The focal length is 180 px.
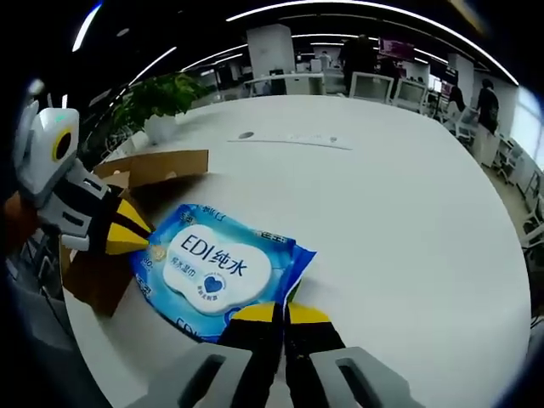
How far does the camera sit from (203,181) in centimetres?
29.4

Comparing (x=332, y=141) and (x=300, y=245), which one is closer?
(x=300, y=245)

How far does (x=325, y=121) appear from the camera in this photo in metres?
0.432

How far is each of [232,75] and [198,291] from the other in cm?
615.7

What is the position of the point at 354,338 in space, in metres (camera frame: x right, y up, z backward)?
(0.062, -0.099, -0.115)

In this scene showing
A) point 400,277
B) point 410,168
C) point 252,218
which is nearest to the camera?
point 400,277

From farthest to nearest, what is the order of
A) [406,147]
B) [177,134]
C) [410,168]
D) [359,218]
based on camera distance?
[177,134], [406,147], [410,168], [359,218]

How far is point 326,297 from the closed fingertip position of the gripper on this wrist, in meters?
0.037

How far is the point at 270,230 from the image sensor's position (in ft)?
0.664

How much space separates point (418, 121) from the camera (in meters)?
0.464

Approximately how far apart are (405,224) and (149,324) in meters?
0.321

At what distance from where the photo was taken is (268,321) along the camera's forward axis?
78 mm

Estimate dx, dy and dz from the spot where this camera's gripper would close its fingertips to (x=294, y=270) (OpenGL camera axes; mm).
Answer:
(-1, 17, -2)

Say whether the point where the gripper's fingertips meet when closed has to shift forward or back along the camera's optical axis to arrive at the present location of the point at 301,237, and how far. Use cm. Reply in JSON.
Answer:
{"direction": "forward", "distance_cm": 6.3}

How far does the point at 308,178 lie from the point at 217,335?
0.756 ft

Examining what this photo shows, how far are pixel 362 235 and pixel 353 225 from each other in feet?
0.055

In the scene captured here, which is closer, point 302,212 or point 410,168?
point 302,212

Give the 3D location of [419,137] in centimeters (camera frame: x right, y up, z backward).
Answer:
(39.1, 22.8, -35.3)

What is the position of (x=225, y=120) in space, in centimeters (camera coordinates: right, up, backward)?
(-20.0, 36.1, -56.9)

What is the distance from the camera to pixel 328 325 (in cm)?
7.2

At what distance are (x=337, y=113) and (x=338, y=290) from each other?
0.541 meters

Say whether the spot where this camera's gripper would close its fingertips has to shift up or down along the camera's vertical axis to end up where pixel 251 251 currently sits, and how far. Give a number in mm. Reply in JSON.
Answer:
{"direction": "up", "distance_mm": 28}

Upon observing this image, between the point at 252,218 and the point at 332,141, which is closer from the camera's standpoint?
the point at 252,218

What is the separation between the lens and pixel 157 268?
0.466ft

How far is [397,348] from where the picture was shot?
98 millimetres

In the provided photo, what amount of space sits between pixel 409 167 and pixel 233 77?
238.22 inches

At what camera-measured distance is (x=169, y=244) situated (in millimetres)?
161
